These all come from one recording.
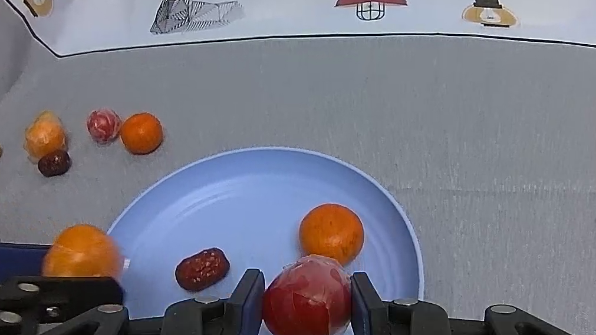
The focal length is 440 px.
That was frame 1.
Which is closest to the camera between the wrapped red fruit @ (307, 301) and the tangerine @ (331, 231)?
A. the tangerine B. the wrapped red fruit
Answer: B
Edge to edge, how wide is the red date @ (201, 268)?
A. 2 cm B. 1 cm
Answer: A
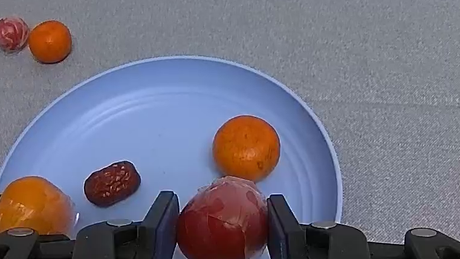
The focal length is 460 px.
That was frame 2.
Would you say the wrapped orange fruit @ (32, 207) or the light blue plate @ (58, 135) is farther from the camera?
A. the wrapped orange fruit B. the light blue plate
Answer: B
